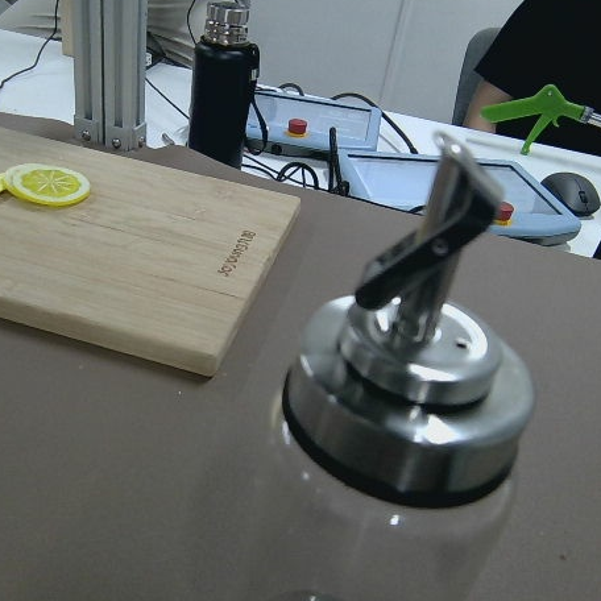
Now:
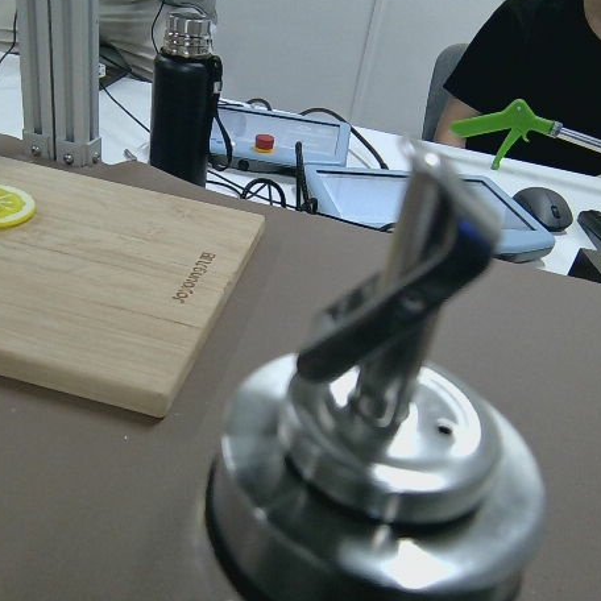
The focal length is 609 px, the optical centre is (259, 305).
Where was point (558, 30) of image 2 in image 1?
[592, 15]
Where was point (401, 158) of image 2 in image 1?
[430, 144]
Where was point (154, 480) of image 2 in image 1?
[206, 428]
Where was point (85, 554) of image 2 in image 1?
[149, 486]
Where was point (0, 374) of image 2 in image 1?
[67, 336]
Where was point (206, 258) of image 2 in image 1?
[247, 236]
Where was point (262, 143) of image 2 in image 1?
[295, 127]
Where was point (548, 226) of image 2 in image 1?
[576, 210]
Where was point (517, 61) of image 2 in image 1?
[550, 45]
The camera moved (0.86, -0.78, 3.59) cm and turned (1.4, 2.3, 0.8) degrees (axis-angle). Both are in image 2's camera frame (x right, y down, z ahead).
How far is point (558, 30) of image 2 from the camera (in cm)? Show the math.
Match in image 1: (592, 15)
Lens distortion: small
With the camera's turn undone = (592, 15) rotated by (-1.4, -2.3, -0.8) degrees = (554, 34)
Parallax in x = 554 - 558 = -4 px, too small to triangulate
Depth: about 126.6 cm
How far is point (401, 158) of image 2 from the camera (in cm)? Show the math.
Match in image 1: (430, 144)
Lens distortion: small
With the camera's turn undone = (430, 144) rotated by (-1.4, -2.3, -0.8) degrees = (401, 159)
Parallax in y = 159 - 158 = 1 px, too small to triangulate
Depth: about 105.2 cm
